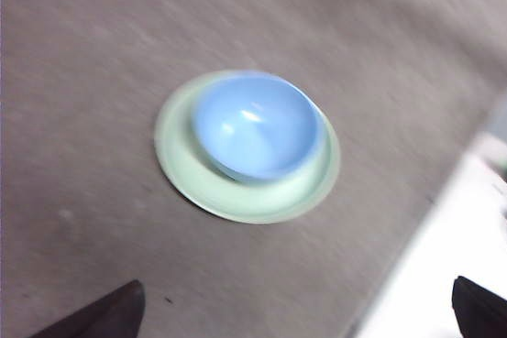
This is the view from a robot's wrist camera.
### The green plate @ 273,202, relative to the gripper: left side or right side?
Left.

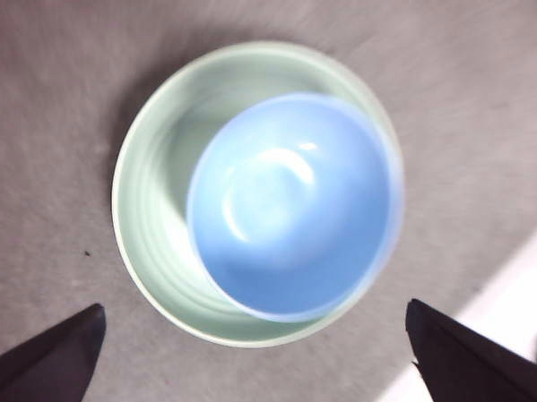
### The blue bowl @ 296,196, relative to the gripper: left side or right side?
Right.

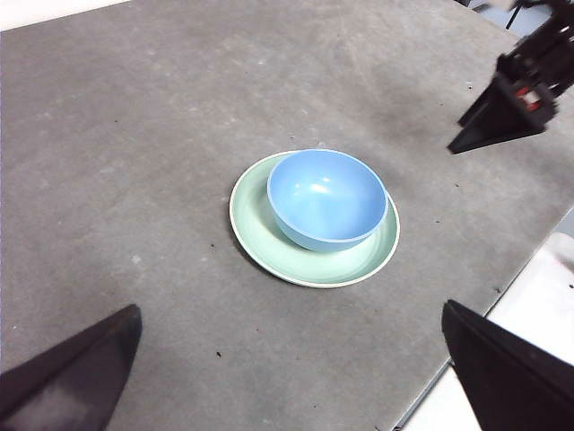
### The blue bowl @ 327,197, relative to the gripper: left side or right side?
Right.

